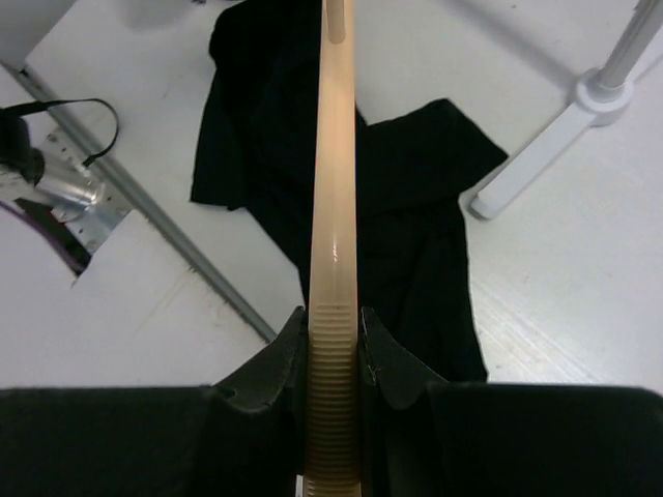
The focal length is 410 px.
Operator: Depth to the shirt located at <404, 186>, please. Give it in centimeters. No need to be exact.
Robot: Maybe 46 cm.
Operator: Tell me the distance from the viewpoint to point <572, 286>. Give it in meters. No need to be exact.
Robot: The depth is 0.43 m.
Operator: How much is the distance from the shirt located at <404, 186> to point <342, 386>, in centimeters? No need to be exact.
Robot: Somewhere around 37 cm.
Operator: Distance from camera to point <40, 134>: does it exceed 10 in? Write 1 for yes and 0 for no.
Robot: 1
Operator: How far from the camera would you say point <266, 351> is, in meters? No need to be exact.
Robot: Maybe 0.10 m.
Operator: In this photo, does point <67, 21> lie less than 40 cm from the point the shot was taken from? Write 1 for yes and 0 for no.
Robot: 0
